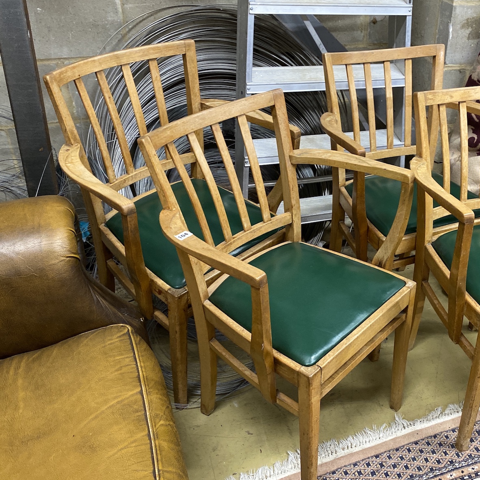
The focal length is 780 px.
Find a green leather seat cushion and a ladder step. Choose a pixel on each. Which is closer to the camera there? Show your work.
Green leather seat cushion: pixel (310, 299), depth ≈ 208.7 cm
Ladder step: pixel (316, 78), depth ≈ 280.9 cm
Depths: 208.7 < 280.9
Closer: green leather seat cushion
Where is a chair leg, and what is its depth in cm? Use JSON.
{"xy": [476, 382], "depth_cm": 219.5}
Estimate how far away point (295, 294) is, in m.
2.10
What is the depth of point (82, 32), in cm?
284.1
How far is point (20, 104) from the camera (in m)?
2.30
